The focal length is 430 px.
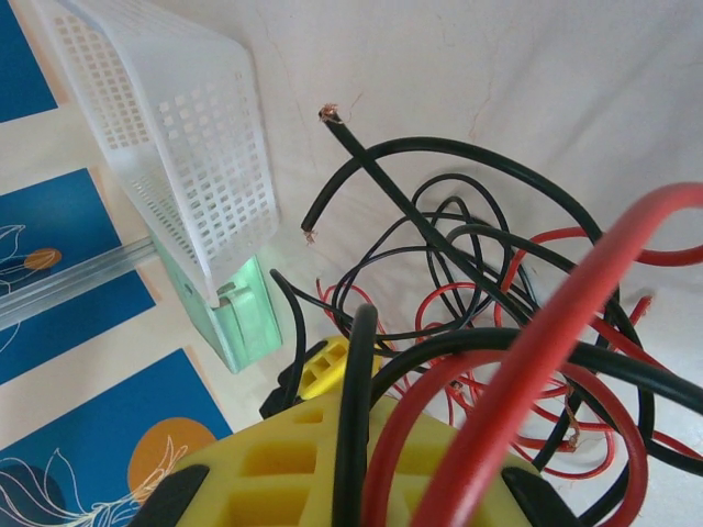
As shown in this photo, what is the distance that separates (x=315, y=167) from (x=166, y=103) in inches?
4.67

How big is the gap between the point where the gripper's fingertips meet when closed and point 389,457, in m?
0.03

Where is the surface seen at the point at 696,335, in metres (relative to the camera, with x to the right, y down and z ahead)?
(0.137, 0.028, 0.169)

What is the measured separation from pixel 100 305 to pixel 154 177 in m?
0.42

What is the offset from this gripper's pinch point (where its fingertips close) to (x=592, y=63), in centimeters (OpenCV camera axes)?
(8.6, -10.6, 6.0)

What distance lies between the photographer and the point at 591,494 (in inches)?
10.34

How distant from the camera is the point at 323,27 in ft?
0.86

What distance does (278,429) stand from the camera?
0.07m

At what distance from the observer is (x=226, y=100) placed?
0.34 metres

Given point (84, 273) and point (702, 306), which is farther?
point (84, 273)

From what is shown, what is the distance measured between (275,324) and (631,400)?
52.5 cm

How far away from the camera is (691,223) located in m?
0.15

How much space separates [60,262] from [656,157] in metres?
0.95

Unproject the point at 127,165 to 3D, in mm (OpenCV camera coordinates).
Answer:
(-311, -138, 602)

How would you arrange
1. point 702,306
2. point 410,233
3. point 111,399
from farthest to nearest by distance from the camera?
1. point 111,399
2. point 410,233
3. point 702,306

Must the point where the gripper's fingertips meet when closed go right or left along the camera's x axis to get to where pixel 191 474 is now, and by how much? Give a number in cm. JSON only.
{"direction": "left", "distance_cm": 2.4}

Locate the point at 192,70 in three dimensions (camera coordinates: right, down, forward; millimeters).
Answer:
(-113, -139, 309)

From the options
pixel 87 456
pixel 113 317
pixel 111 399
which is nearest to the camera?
pixel 87 456

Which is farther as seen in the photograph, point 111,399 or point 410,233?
point 111,399

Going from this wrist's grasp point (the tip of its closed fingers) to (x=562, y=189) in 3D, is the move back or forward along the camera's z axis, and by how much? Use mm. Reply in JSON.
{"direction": "forward", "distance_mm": 91}

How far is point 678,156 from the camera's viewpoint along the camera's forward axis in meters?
0.15

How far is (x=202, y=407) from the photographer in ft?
2.72

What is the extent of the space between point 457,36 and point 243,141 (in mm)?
227

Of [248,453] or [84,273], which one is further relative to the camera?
[84,273]

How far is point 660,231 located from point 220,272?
0.34 metres

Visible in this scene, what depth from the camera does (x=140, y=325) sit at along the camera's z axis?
87.4 cm

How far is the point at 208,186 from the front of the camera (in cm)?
35.1
